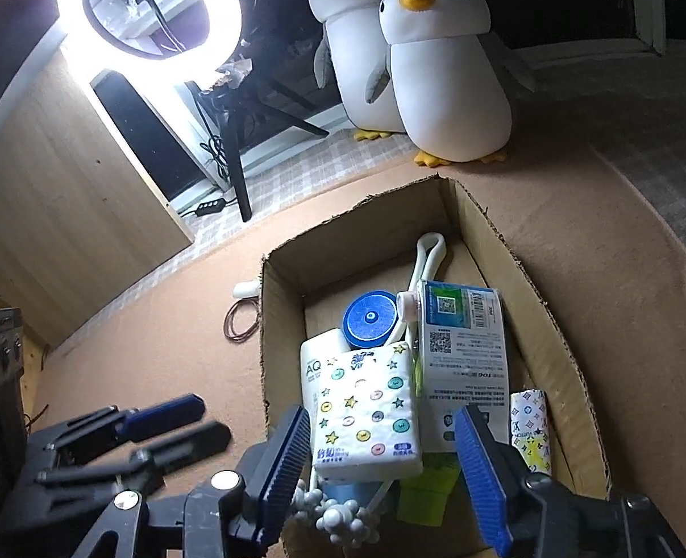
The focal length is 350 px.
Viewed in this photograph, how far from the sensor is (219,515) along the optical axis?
6.0cm

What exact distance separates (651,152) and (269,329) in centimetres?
43.9

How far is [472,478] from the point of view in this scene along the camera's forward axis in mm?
83

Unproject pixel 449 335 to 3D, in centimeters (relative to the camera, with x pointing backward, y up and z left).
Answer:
(-20.4, -3.4, -6.5)

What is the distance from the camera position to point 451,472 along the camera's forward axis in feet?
0.547

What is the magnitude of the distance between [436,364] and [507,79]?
28.1cm

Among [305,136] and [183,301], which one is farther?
[305,136]

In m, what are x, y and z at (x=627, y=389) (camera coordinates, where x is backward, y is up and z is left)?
(-0.163, -0.067, -0.185)

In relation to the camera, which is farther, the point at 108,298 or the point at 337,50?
the point at 108,298

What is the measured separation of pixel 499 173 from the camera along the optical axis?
32.6 centimetres

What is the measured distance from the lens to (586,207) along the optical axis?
257 mm

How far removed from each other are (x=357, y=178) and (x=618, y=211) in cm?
29.4

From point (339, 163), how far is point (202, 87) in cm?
22.5

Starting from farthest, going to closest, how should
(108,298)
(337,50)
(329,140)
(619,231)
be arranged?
(108,298) → (329,140) → (337,50) → (619,231)

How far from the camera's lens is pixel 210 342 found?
1.195 ft

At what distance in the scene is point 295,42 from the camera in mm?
453

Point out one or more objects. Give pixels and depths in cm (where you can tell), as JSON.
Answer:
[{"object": "white-green carton", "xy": [462, 349], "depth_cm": 19.9}, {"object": "white lotion bottle", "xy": [320, 363]}, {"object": "grey knobbly toy", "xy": [345, 520], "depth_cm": 13.2}, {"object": "wooden cabinet", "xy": [67, 201]}, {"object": "small patterned pack", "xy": [529, 429], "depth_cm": 16.8}, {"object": "cardboard box", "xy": [550, 321], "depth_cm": 15.8}]

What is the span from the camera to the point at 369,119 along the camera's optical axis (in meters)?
0.443
